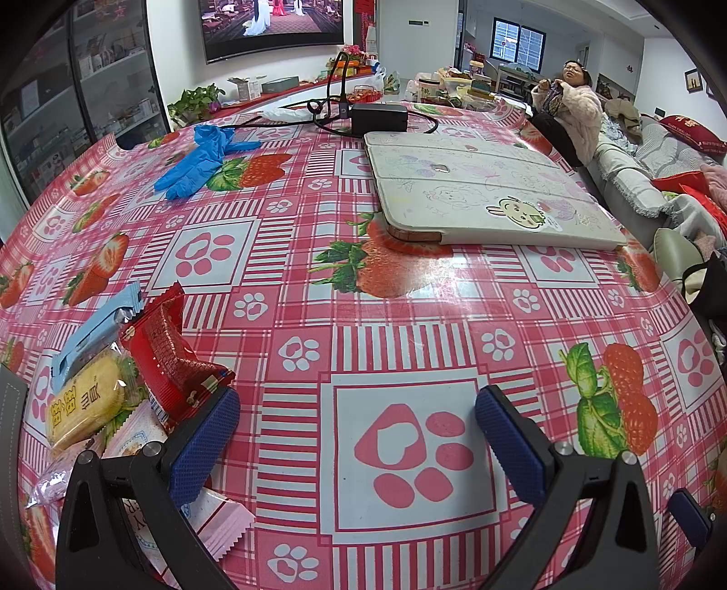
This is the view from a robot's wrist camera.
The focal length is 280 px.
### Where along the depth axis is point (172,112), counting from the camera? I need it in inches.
44.2 inches

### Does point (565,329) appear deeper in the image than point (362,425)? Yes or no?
Yes

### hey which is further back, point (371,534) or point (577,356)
Point (577,356)

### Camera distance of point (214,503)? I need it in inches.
2.8 inches

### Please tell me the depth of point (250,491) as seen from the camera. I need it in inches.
3.4 inches

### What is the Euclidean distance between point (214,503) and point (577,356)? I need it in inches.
7.2 inches

